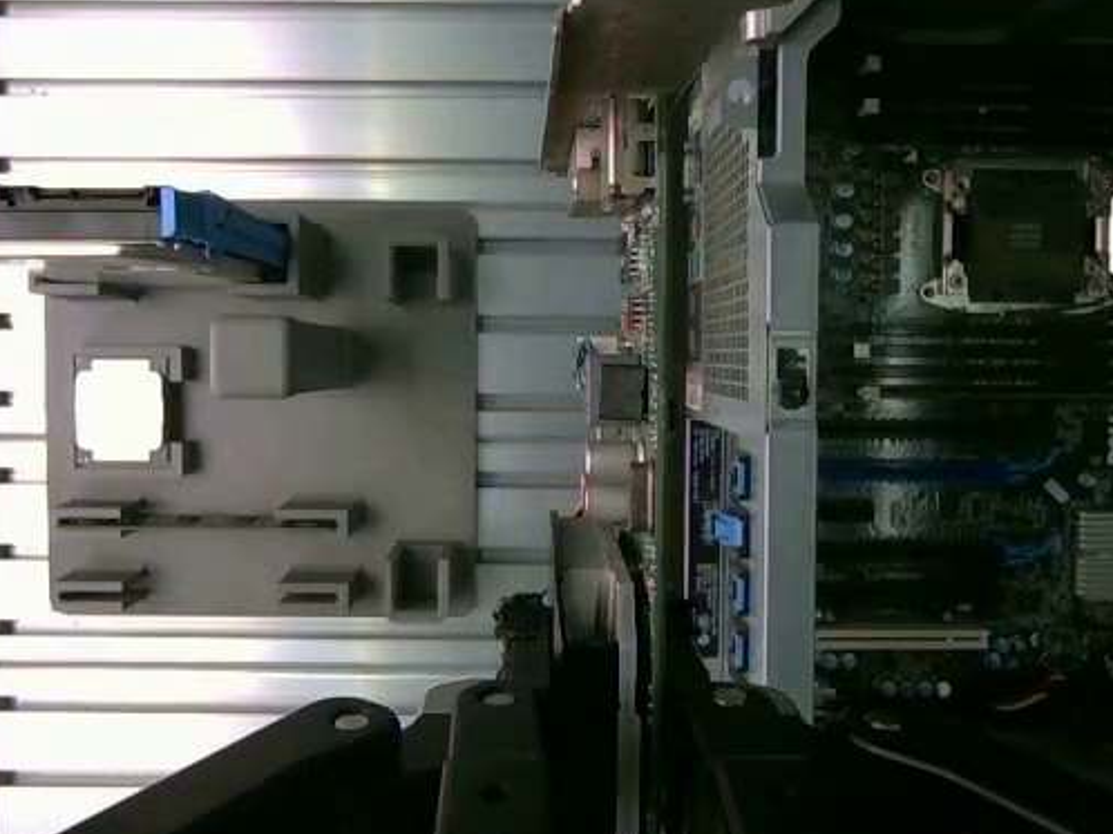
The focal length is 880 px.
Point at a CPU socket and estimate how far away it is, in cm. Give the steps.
Position in the image: (1024, 222)
Endpoints: (941, 234), (1104, 238)
Apparent size = √((1104 - 941)² + (238 - 234)²) = 163 px
True size ≈ 8.1 cm
Depth = focal length × true size / apparent size = 880 × 8.1 / 163 = 43.7 cm
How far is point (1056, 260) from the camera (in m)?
0.430
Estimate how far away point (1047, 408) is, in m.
0.434
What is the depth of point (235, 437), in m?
0.448
